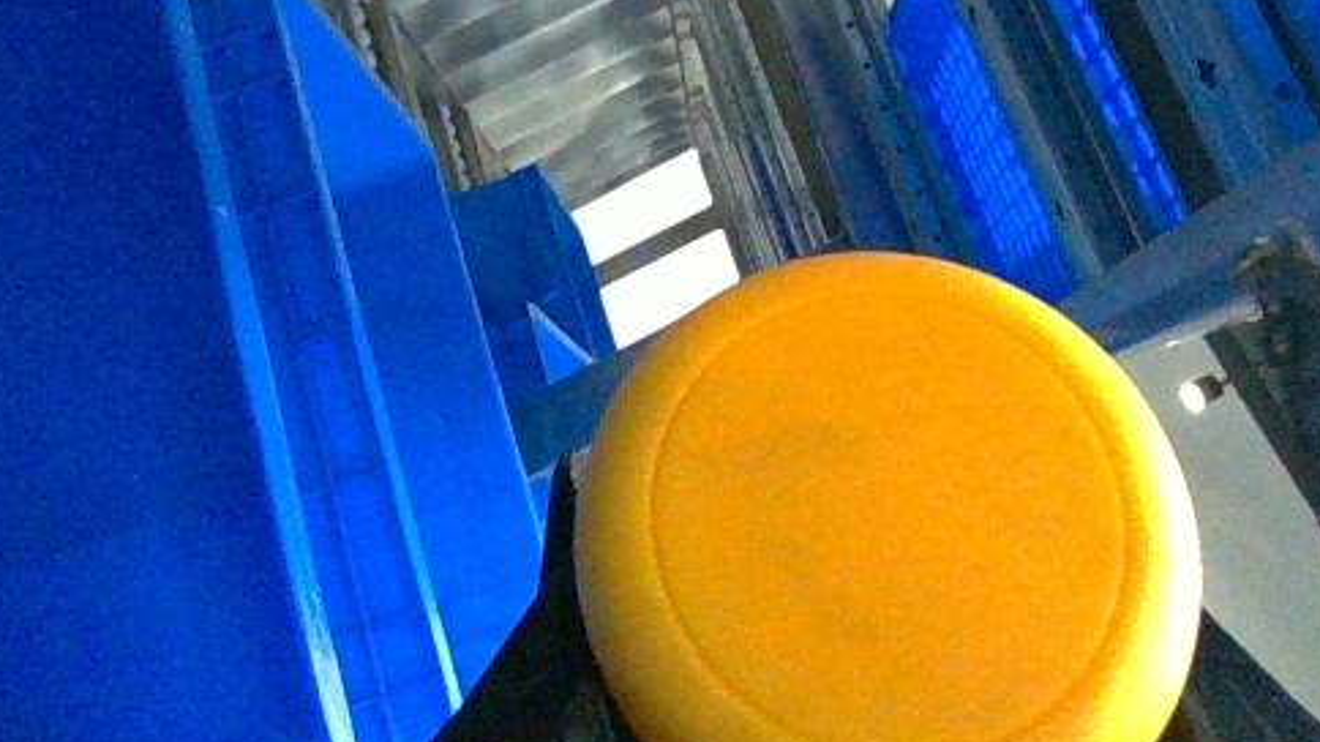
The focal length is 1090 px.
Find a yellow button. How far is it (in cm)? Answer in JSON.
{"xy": [887, 555], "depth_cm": 6.4}
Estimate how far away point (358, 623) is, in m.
0.48
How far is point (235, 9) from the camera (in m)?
0.56
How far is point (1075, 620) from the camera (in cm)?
6.3
